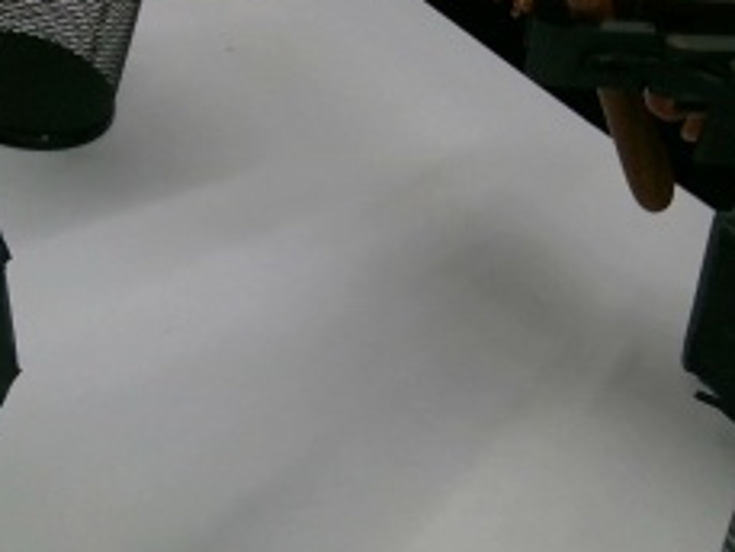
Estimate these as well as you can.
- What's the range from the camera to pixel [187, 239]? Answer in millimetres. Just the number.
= 285
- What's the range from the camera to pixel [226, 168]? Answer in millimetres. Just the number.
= 331
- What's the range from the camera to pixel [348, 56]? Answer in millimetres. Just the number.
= 485
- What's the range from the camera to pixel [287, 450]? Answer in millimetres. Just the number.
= 237
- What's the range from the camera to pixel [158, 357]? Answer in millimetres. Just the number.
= 238
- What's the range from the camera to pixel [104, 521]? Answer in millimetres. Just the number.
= 192
